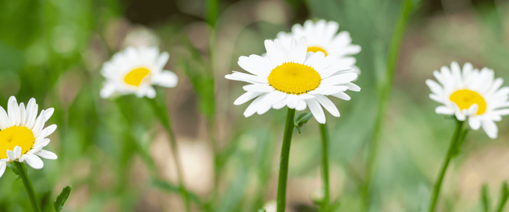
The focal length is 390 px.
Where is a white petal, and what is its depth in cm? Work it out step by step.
Position in the image: (338, 79)
Edges: (319, 84), (356, 75)
Size in pixels = sqrt((356 - 319)^2 + (84 - 75)^2) = 38 px
True size ≈ 1.2 cm
Depth = focal length * true size / size in pixels = 390 * 1.2 / 38 = 12.3 cm
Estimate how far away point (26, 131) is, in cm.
12.9
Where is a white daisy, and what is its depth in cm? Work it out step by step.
Position in the image: (294, 80)
Edges: (225, 76), (360, 88)
Size in pixels = sqrt((360 - 225)^2 + (88 - 76)^2) = 136 px
True size ≈ 4.5 cm
Depth = focal length * true size / size in pixels = 390 * 4.5 / 136 = 12.9 cm
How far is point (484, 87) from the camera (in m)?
0.169
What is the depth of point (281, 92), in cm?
12.7
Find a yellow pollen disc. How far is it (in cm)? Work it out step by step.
Position in the image: (294, 78)
Edges: (268, 77), (321, 80)
Size in pixels = sqrt((321 - 268)^2 + (80 - 77)^2) = 53 px
True size ≈ 1.7 cm
Depth = focal length * true size / size in pixels = 390 * 1.7 / 53 = 12.5 cm
